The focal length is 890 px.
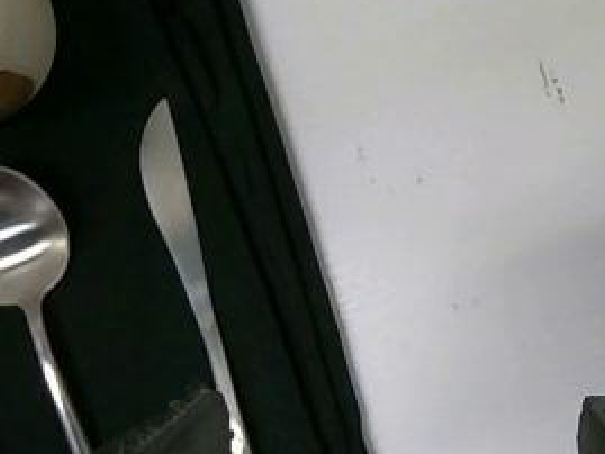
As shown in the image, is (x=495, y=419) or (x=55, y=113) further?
(x=55, y=113)

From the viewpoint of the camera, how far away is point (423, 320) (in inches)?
12.23

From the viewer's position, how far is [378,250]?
314 mm

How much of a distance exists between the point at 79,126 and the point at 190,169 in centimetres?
4.2

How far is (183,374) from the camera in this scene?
1.047 ft

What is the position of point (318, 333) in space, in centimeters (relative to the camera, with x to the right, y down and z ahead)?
(0.6, 3.8, 31.3)

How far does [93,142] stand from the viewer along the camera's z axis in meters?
0.327

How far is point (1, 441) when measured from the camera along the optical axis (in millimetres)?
329

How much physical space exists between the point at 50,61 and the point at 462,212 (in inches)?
5.99

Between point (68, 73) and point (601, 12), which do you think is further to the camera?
point (68, 73)

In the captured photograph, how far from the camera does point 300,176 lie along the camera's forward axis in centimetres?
31.9

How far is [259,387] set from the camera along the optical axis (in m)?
0.314

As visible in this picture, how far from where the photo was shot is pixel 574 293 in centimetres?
30.2

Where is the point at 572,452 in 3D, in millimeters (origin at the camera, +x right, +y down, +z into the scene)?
(96, 81, 301)

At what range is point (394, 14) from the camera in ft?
1.037

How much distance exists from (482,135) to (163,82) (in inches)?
4.45

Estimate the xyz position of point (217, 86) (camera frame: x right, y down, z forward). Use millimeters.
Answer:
(-28, -48, 320)

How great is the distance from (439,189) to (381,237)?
2.7 centimetres

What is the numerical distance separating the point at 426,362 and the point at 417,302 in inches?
0.86

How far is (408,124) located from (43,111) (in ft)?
0.420
